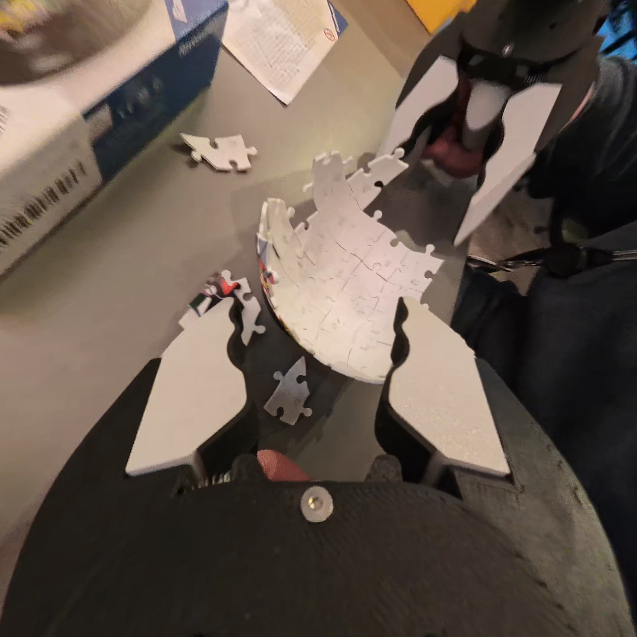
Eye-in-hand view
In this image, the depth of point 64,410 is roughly 12 centimetres.
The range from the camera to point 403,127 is 19 centimetres.
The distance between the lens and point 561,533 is 5 centimetres.
